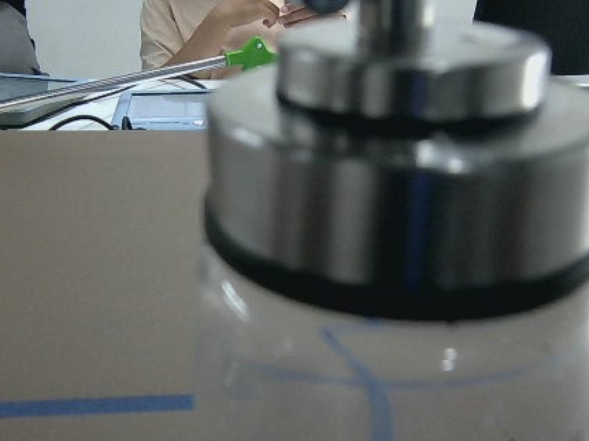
Q1. Point 6,256 is how far from the camera?
a) 0.202 m
b) 0.102 m
c) 0.052 m
d) 0.399 m
A1. d

Q2. Point 285,237 is how far from the camera?
a) 0.077 m
b) 0.038 m
c) 0.317 m
d) 0.156 m
A2. c

Q3. Point 41,344 is how far from the camera?
a) 0.070 m
b) 0.321 m
c) 0.116 m
d) 0.193 m
A3. b

Q4. Point 176,303 is how far from the camera?
a) 0.356 m
b) 0.651 m
A4. a

Q5. Point 58,338 is how far from the camera?
a) 0.324 m
b) 0.229 m
c) 0.459 m
A5. a

Q6. Point 23,137 is how far from the camera?
a) 1.282 m
b) 2.691 m
c) 5.648 m
d) 0.610 m
A6. d

Q7. Work out how far point 66,262 is from the camera's viewpoint.
a) 0.395 m
b) 0.183 m
A7. a

